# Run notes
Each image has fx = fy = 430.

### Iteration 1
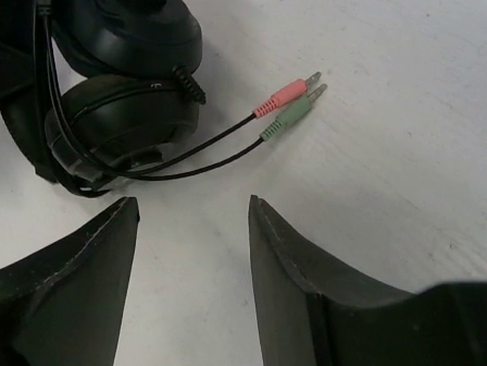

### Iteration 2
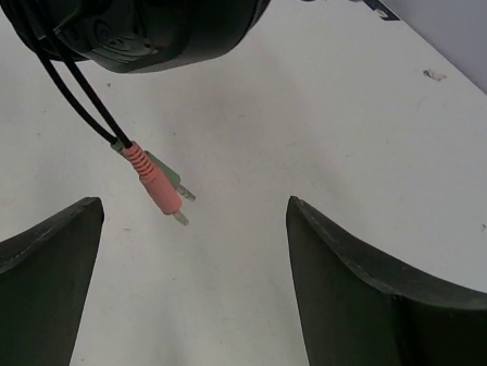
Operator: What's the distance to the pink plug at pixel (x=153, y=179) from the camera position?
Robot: Looking through the camera, the pink plug at pixel (x=153, y=179) is about 148 mm away.
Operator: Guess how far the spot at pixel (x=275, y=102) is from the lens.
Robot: From where the picture was taken, the spot at pixel (x=275, y=102) is about 497 mm away.
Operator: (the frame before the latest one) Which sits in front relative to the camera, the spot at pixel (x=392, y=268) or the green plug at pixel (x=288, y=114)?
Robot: Depth-wise, of the spot at pixel (x=392, y=268) and the green plug at pixel (x=288, y=114), the nearer is the spot at pixel (x=392, y=268).
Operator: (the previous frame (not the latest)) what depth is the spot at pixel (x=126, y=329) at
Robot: The photo places the spot at pixel (x=126, y=329) at a depth of 248 mm.
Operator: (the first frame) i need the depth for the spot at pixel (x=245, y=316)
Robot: The distance from the camera to the spot at pixel (x=245, y=316) is 219 mm.
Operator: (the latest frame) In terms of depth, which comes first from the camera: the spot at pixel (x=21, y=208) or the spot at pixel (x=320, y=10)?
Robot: Of the spot at pixel (x=21, y=208) and the spot at pixel (x=320, y=10), nearest the camera position is the spot at pixel (x=21, y=208).
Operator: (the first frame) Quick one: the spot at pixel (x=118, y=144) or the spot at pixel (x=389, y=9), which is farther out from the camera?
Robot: Depth comparison of the spot at pixel (x=389, y=9) and the spot at pixel (x=118, y=144): the farther is the spot at pixel (x=389, y=9).
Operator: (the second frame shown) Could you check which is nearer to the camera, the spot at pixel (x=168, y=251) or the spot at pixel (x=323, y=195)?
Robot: Comparing the spot at pixel (x=168, y=251) and the spot at pixel (x=323, y=195), the smaller distance from the camera belongs to the spot at pixel (x=168, y=251).
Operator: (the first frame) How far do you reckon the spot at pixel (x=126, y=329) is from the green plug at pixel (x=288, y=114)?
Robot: The green plug at pixel (x=288, y=114) lies at a distance from the spot at pixel (x=126, y=329) of about 155 mm.
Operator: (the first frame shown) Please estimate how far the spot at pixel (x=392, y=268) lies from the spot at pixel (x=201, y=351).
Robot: From the spot at pixel (x=392, y=268) to the spot at pixel (x=201, y=351) it is 105 mm.
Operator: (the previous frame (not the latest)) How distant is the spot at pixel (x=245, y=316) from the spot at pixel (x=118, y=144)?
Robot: Measured point to point, the spot at pixel (x=118, y=144) and the spot at pixel (x=245, y=316) are 107 mm apart.
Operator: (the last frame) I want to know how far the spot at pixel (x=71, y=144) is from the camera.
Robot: Looking through the camera, the spot at pixel (x=71, y=144) is about 395 mm away.
